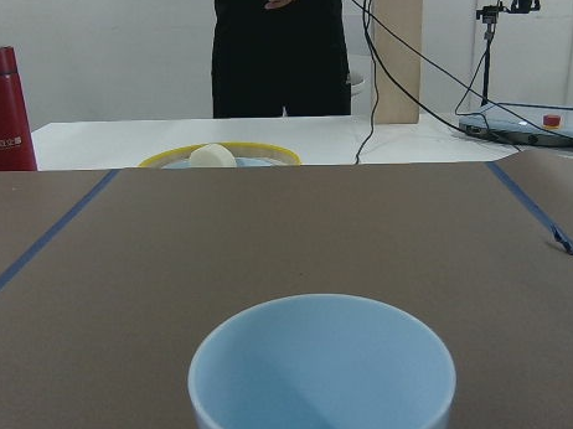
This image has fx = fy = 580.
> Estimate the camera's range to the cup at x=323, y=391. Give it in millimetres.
211 millimetres from the camera.
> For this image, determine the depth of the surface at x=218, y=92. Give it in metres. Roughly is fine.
Roughly 1.59 metres from the viewpoint.
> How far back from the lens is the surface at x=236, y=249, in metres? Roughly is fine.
0.44 metres or so.
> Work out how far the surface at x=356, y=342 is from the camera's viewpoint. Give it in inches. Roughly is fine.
Depth: 8 inches.
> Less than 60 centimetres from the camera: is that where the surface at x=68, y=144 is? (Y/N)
N
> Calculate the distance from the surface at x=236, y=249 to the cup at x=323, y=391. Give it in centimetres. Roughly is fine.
I'd say 24 centimetres.
